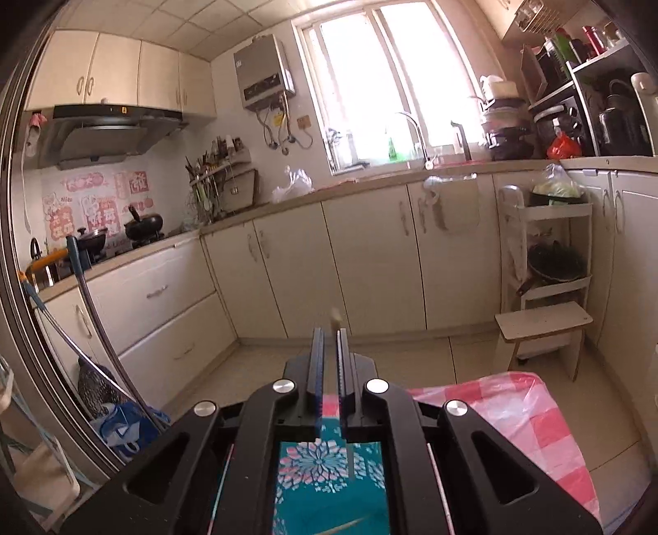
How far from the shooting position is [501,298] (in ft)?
3.155

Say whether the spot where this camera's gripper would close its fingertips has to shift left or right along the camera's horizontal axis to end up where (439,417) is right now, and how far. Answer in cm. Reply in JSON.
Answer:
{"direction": "right", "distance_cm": 3.3}

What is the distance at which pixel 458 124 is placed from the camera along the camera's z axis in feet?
3.646

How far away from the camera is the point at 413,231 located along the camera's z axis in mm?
994

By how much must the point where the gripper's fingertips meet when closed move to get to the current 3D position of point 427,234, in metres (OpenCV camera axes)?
(0.399, -0.205, 0.852)

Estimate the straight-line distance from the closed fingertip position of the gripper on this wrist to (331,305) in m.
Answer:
1.108

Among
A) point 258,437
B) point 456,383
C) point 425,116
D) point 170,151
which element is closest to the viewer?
point 258,437

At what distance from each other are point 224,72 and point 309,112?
925 mm

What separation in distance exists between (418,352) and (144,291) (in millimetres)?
1315

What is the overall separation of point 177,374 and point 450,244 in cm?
141.4

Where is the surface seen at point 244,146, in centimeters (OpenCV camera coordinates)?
(-62.3, -94.2, 159.8)

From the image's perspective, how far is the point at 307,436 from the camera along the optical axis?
0.207 ft

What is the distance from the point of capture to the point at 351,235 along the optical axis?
1.082 m

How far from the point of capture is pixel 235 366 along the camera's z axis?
4.357 ft

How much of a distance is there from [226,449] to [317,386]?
0.038m

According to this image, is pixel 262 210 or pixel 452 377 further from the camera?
pixel 262 210

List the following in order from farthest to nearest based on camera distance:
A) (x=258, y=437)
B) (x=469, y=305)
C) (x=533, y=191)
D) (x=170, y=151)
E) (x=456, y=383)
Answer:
(x=170, y=151) > (x=469, y=305) > (x=456, y=383) > (x=533, y=191) > (x=258, y=437)

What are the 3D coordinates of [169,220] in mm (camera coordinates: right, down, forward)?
(-1232, -419, 1619)

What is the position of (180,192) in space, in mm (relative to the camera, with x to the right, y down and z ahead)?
(-1210, -673, 1710)

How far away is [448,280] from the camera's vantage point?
3.333 ft

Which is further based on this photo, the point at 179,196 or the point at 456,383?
the point at 179,196

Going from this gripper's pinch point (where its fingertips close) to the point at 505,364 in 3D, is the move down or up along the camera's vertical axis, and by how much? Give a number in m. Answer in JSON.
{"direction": "down", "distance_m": 0.264}

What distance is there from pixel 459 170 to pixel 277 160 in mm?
1211

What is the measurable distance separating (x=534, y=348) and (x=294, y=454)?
2.761ft

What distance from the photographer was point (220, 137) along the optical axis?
158.5 cm

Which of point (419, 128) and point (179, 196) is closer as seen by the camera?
point (419, 128)

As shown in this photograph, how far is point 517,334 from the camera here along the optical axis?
0.621 m
